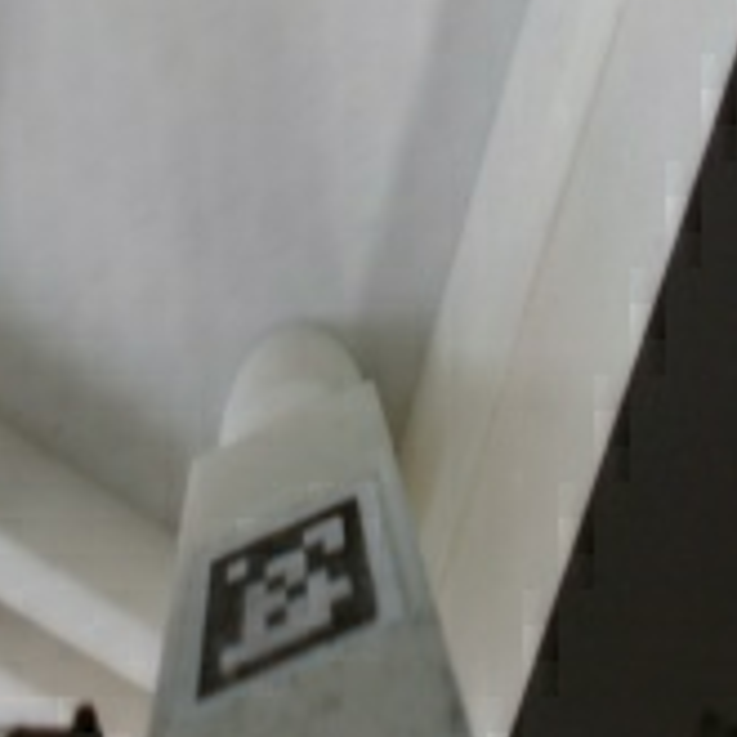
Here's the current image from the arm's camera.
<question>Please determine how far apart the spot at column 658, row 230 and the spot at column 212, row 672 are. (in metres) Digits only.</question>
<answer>0.088</answer>
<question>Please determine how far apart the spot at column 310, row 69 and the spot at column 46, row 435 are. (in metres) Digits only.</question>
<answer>0.066</answer>
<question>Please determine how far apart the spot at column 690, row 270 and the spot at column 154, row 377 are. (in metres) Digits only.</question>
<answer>0.114</answer>
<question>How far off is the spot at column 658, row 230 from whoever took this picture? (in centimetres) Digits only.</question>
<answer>12.3</answer>
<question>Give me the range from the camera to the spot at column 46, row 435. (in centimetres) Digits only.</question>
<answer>13.8</answer>
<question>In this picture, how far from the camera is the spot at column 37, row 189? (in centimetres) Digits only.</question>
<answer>13.2</answer>
